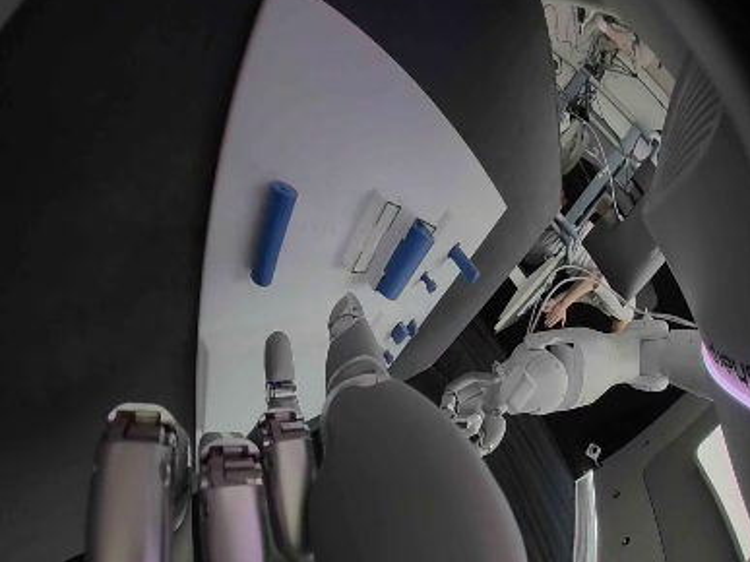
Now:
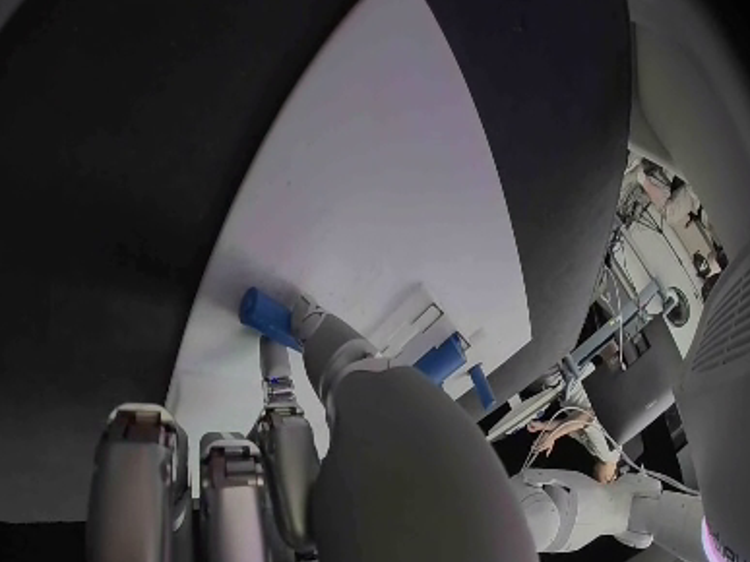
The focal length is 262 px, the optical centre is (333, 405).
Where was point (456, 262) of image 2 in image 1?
[401, 162]
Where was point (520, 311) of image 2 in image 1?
[484, 187]
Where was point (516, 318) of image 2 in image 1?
[482, 195]
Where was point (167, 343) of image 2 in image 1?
[188, 317]
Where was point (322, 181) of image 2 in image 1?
[271, 148]
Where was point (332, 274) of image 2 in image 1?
[299, 211]
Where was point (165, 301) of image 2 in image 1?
[180, 283]
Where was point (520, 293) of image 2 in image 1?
[476, 168]
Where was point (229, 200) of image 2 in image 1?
[209, 190]
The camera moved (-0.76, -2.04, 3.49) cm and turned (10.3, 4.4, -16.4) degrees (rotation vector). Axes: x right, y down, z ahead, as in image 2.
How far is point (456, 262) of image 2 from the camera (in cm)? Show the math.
In image 1: (401, 162)
Lens distortion: too large to triangulate
Estimated depth ~ 14.3 cm
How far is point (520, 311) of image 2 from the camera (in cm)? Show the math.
In image 1: (484, 187)
Lens distortion: too large to triangulate
Estimated depth ~ 22.8 cm
